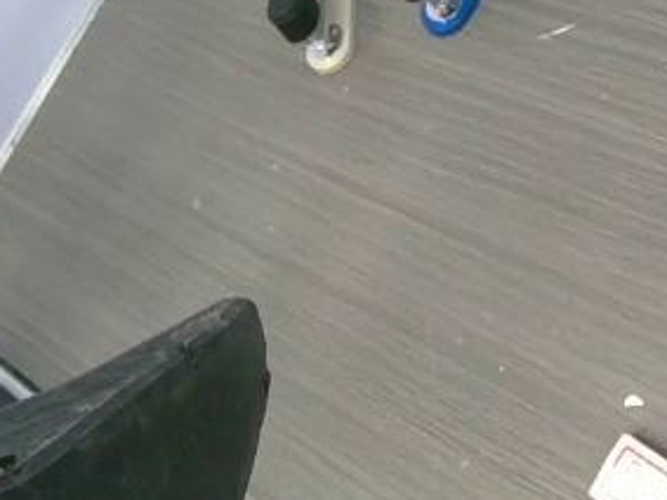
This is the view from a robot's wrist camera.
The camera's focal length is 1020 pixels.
Along the viewing direction, how far away is the spot at (119, 166) in inches? Leave out the unit. 32.8
Is the spot at (406, 371) nearer the camera than the spot at (142, 88) is? Yes or no? yes
Assess if the spot at (529, 354) is at a larger distance from the camera than the spot at (293, 159). Yes or no? no
Guess how far the spot at (555, 163) is from the lens. Measure in inches. Leave out the unit. 23.6
